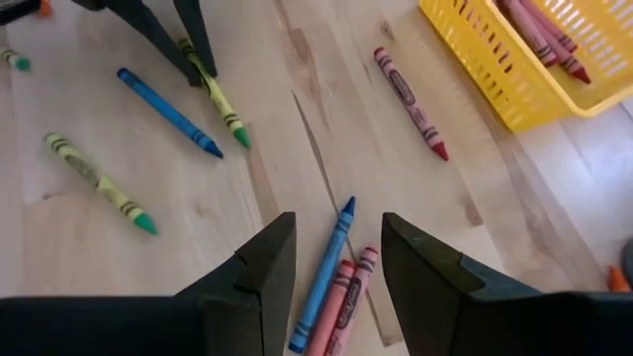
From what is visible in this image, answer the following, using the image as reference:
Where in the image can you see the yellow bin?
(535,49)

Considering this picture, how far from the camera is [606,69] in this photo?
229 millimetres

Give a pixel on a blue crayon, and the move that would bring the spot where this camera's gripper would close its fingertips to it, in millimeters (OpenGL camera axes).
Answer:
(326, 262), offset (-4, -31, -74)

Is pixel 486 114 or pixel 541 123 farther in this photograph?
pixel 486 114

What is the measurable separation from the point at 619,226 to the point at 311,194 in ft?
0.662

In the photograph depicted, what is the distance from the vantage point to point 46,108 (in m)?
0.206

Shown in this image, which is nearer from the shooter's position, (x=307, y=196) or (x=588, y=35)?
(x=307, y=196)

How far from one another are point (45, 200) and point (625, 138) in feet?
1.264

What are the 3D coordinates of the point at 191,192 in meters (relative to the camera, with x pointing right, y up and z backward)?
(-0.075, -0.010, -0.196)

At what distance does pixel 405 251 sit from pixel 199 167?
153mm

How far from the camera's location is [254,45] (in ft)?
0.754

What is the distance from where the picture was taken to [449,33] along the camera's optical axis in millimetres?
228

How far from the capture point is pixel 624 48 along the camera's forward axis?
0.218m

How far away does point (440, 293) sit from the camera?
0.068 metres

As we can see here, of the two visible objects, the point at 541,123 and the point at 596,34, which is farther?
the point at 596,34

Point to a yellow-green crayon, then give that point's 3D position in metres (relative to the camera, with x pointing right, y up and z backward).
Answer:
[214, 94], at (-0.066, 0.053, -0.211)

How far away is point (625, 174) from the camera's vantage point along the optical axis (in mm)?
218

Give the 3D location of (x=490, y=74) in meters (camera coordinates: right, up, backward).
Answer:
(0.116, 0.067, -0.211)

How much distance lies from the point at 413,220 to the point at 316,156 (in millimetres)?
73

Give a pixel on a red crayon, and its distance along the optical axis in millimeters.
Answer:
[410,99], 217 millimeters

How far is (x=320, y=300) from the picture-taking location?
0.581 feet
